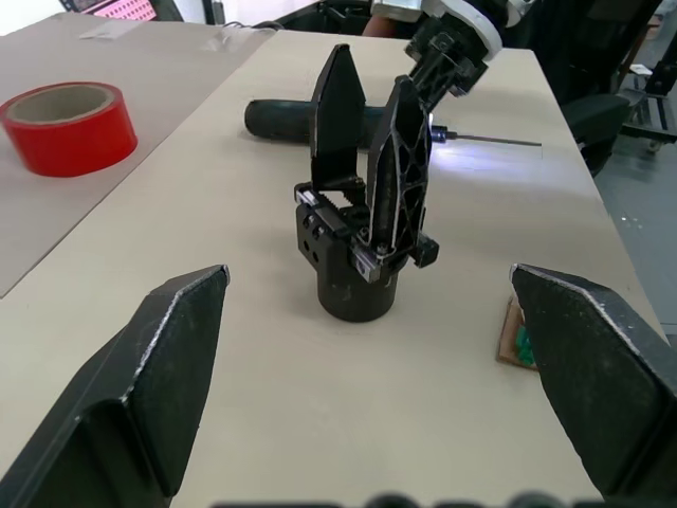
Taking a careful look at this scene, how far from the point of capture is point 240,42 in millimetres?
613

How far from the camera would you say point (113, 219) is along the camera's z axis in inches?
12.16

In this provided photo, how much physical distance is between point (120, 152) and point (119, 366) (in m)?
0.36

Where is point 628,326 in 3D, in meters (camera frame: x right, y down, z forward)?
(0.048, 0.012, 0.067)

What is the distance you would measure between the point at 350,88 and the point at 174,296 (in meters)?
0.16

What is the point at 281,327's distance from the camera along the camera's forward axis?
229mm

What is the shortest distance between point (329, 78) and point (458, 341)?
14.7 cm

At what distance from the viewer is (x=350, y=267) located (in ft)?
0.69

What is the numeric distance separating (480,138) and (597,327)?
34.5 centimetres

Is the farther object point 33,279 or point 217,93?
point 217,93

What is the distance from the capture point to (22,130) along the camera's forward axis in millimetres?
328

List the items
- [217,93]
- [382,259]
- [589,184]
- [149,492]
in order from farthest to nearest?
[217,93] → [589,184] → [382,259] → [149,492]

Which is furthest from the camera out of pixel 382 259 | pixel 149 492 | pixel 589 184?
pixel 589 184

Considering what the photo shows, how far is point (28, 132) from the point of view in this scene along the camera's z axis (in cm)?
32.9

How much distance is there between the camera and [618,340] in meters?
0.07

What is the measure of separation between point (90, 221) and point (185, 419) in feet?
0.94

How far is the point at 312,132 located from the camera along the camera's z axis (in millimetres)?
213

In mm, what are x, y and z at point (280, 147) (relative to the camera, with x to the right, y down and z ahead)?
(-50, -97, 378)

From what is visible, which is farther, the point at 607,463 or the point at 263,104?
the point at 263,104

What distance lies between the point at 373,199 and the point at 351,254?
0.03m

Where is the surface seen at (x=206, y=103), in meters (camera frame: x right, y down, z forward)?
(-0.142, -0.166, 0.455)

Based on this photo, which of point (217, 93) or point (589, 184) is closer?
point (589, 184)

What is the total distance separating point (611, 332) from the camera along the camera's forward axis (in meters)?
0.07
